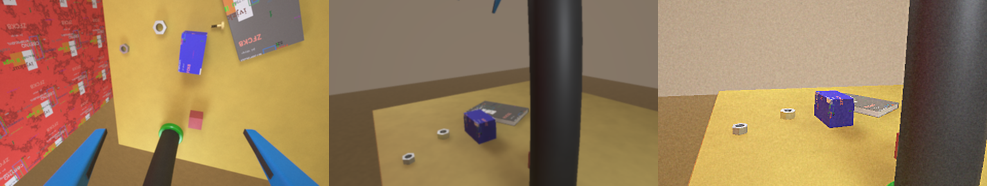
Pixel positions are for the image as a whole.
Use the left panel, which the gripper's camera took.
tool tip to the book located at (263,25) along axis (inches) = 11.7
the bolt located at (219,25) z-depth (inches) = 15.0
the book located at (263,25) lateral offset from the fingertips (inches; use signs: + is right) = 8.5
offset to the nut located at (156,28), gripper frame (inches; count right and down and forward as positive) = -1.0, -0.3, 14.3
